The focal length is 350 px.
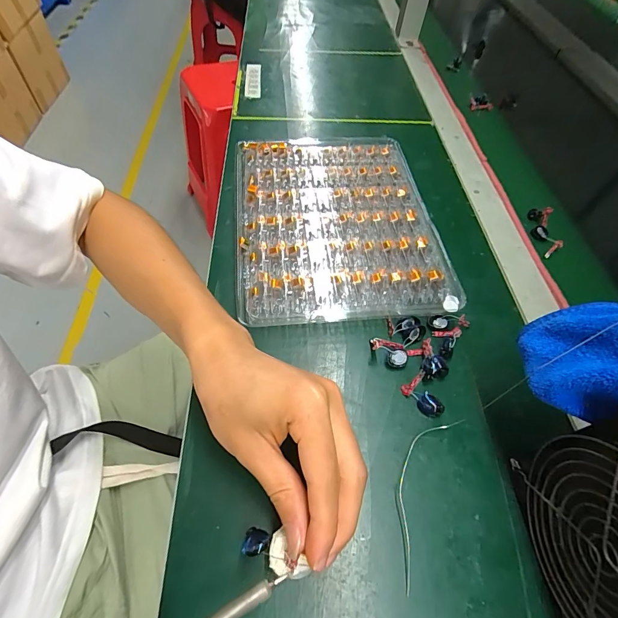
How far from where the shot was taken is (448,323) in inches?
12.64

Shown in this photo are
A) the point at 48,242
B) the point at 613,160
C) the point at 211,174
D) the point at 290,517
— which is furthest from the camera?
the point at 211,174

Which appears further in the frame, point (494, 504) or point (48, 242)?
point (48, 242)

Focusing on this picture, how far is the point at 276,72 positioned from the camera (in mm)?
594

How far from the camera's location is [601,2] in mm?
1019

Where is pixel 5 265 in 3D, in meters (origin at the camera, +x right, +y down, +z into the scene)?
(-0.231, -0.033, 0.269)

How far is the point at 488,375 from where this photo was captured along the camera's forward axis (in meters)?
0.30

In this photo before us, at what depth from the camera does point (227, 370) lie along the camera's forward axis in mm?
217

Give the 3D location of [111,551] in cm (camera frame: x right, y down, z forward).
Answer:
(-20.4, 25.0, 36.3)

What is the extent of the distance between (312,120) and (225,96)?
75.2 cm

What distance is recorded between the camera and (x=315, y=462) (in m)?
0.18

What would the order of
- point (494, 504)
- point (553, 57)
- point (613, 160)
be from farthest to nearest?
point (613, 160) > point (553, 57) > point (494, 504)

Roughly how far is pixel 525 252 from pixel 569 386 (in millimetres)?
240

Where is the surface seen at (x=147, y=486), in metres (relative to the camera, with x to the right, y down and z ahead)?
(-0.197, 0.216, 0.430)

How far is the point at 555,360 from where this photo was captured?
0.21 m

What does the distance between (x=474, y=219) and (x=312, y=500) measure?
0.36 meters

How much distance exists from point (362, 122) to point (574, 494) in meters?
0.51

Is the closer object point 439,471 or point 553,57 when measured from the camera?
point 439,471

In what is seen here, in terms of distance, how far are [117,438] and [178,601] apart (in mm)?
282

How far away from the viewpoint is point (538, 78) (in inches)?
30.09

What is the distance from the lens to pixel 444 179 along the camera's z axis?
1.498ft

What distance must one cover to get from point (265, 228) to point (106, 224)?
0.467ft

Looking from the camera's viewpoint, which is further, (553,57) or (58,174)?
(553,57)
